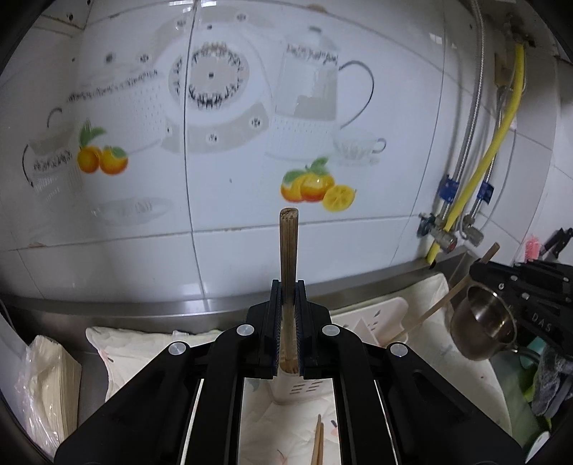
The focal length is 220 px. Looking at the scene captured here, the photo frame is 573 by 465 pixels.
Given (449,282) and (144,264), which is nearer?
(144,264)

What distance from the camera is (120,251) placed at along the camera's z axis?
20.9cm

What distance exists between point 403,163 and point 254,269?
0.827 feet

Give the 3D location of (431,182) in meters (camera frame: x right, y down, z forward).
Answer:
(0.238, -0.081, 0.307)

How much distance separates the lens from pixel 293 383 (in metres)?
0.198

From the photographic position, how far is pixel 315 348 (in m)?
0.069

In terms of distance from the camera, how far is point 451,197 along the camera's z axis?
11.44 inches

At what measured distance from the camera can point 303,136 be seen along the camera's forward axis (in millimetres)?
211

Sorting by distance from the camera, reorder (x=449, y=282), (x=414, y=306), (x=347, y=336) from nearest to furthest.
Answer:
(x=347, y=336) → (x=414, y=306) → (x=449, y=282)

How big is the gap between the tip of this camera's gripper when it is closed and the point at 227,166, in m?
0.137

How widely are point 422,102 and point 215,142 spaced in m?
0.272

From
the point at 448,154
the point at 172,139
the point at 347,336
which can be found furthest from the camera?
the point at 448,154

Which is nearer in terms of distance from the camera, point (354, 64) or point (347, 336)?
point (347, 336)

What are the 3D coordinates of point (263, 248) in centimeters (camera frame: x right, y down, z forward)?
(-3.2, 2.1, 27.2)

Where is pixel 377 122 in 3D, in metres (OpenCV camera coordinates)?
(0.106, -0.129, 0.225)

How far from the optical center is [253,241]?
26.3 cm

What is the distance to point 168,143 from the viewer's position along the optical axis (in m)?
0.172

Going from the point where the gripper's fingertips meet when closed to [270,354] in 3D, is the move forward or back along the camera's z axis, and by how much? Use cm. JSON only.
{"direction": "back", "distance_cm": 6.5}

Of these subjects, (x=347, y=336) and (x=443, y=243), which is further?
(x=443, y=243)

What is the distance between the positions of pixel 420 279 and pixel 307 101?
429 millimetres

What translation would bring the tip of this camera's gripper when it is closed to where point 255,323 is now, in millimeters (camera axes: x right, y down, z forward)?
(-13, 2, -49)

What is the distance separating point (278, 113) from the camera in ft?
0.628

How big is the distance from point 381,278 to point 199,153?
1.134 feet

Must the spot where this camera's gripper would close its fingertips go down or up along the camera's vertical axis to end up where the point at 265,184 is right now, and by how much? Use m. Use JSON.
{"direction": "up", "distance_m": 0.084}

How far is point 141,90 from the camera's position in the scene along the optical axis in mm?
134

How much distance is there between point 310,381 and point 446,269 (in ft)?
1.524
